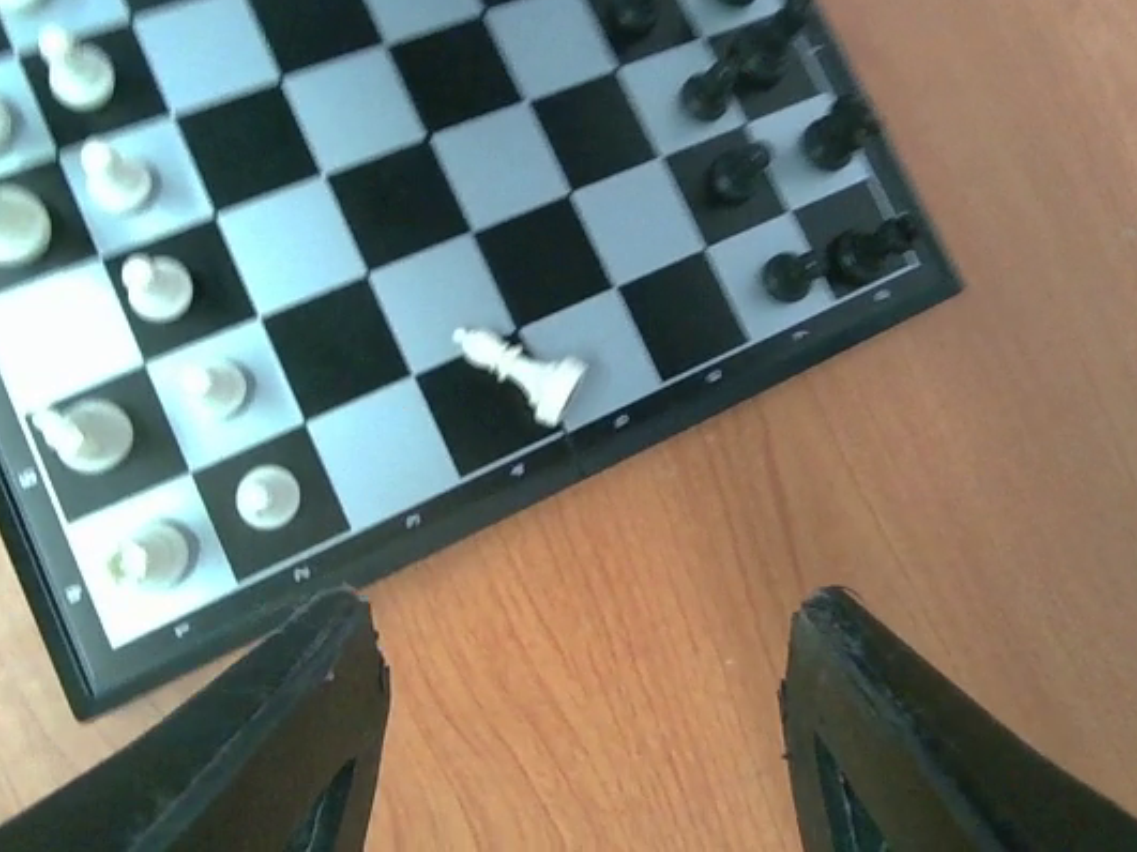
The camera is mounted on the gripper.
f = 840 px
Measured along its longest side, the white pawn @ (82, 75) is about 0.9 in.
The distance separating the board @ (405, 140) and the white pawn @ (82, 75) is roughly 3.4 in.
